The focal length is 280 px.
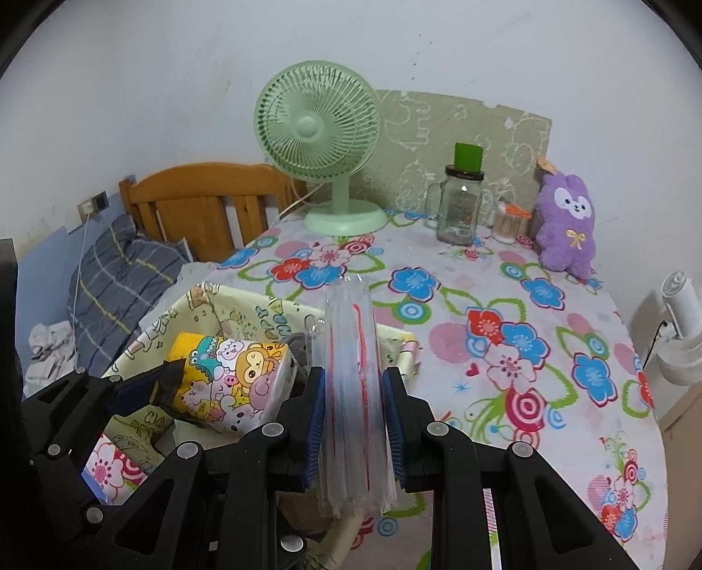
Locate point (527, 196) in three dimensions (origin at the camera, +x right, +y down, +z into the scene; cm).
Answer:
(38.8, -20.3, 51.2)

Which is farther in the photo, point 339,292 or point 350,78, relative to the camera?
point 350,78

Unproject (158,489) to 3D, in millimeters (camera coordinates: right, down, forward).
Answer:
(-50, 51, 45)

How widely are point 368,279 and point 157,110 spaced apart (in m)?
0.99

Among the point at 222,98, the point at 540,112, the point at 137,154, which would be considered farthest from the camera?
the point at 137,154

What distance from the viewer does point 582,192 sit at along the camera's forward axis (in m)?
0.41

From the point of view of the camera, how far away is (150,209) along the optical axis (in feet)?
3.02

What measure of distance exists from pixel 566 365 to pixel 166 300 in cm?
70.3

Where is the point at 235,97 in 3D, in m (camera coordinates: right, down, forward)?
(-0.315, -0.522, 0.597)

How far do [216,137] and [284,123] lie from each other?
0.46 m

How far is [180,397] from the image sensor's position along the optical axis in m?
0.12

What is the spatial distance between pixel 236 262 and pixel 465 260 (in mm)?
394

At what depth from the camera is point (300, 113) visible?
370 millimetres

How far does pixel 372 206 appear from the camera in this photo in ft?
1.97

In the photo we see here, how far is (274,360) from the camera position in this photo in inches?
5.10

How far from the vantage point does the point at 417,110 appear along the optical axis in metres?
0.51

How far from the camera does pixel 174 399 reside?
0.11m

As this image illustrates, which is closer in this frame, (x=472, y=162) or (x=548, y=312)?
(x=548, y=312)

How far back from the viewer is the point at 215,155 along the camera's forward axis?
719mm

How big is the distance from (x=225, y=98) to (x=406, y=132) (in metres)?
0.51

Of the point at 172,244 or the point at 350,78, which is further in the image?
the point at 172,244

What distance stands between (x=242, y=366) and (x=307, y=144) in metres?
0.38

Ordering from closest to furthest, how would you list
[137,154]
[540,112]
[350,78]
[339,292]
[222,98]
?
[339,292]
[350,78]
[540,112]
[222,98]
[137,154]
